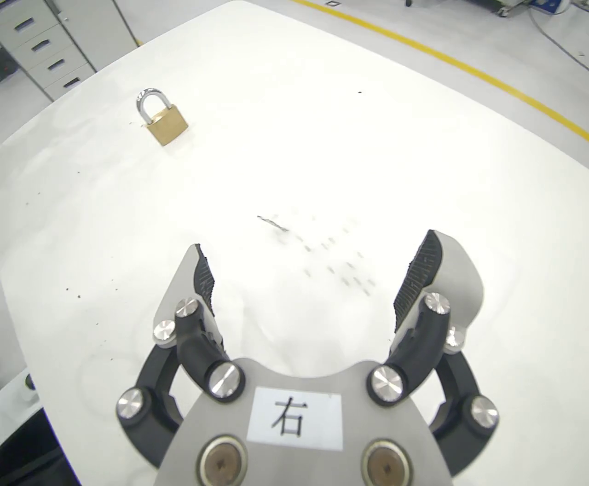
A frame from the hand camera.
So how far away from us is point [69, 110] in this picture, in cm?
34.2 centimetres
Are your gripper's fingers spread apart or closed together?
Spread apart
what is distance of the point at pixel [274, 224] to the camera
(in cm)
21.6 centimetres
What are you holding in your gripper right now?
Nothing
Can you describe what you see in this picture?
Your open two-fingered gripper is over a white table with dark smudges on it and a brass padlock with a silver shackle towards the far left, with drawers and a floor with a yellow line in the background.
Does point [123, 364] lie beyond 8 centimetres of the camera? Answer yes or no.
yes
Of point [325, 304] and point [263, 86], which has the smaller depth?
point [325, 304]
